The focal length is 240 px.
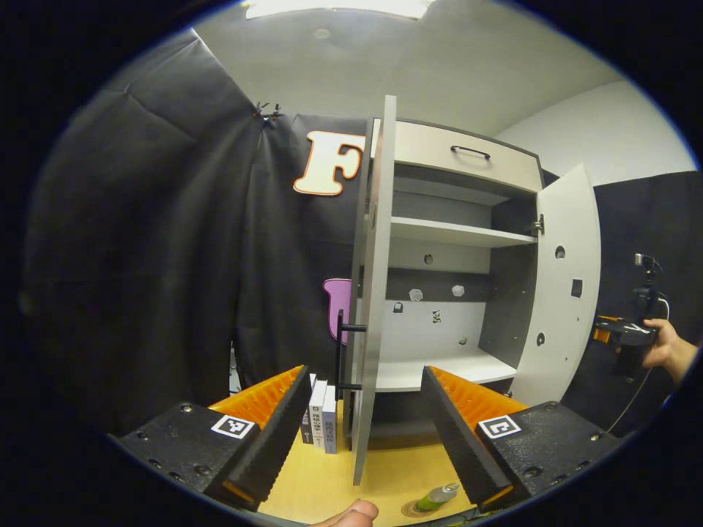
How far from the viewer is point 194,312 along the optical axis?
0.50 meters

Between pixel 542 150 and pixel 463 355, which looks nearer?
pixel 463 355

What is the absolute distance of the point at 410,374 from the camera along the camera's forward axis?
556mm

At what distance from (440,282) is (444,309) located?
0.11m

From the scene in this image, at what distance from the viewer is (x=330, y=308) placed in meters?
0.81

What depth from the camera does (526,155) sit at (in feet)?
1.57

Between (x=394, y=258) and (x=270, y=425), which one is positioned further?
(x=394, y=258)

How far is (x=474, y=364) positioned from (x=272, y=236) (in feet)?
2.68

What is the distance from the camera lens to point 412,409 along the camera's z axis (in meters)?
0.60

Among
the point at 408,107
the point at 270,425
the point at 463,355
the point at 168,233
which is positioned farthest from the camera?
the point at 408,107

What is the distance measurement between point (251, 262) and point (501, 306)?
848mm

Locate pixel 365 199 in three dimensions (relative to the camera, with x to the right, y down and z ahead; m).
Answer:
(0.026, -0.149, 0.462)

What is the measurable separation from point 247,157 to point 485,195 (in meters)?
0.82

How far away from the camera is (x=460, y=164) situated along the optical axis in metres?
0.48

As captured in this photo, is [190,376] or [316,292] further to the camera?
[316,292]

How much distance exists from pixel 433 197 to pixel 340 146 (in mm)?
406

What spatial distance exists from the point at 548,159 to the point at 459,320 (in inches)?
73.64

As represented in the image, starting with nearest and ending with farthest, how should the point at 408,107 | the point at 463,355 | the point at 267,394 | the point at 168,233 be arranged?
the point at 267,394 < the point at 168,233 < the point at 463,355 < the point at 408,107

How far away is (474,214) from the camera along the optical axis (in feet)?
2.41

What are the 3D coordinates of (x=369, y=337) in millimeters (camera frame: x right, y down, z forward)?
(17, 84, 222)

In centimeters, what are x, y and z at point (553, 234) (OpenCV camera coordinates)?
(50.0, -8.6, 41.6)

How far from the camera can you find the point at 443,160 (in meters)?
0.48

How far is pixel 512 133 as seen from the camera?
1693 millimetres
